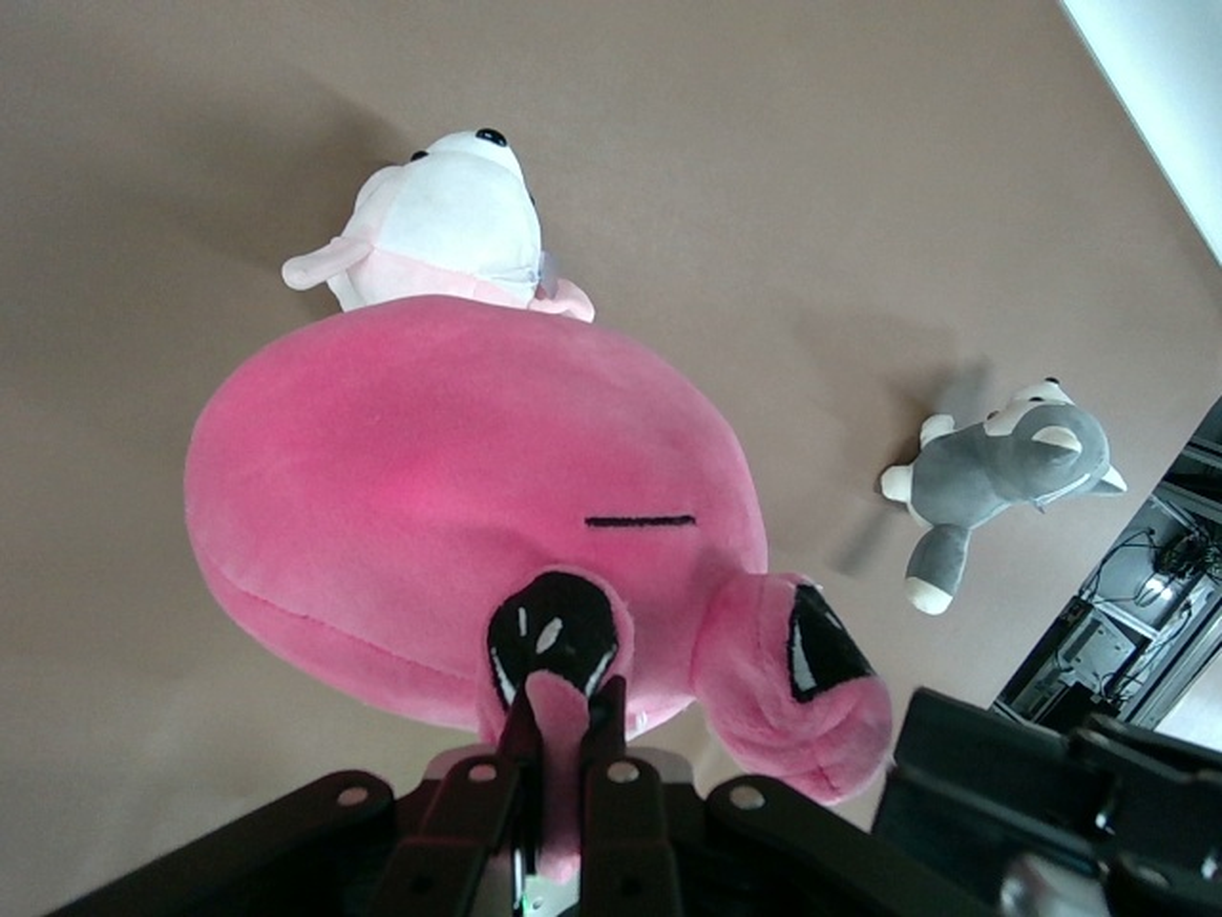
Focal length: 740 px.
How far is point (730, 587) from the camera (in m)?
0.184
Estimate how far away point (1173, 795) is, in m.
0.191
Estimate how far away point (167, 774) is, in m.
0.595
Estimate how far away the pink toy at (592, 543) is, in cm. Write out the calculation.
Real size ≈ 15.9 cm
Edges: (188, 466), (814, 586)
Apparent size = √((814 - 188)² + (586 - 466)²) = 637 px
Depth = focal length · real size / apparent size = 740 · 15.9 / 637 = 18.5 cm
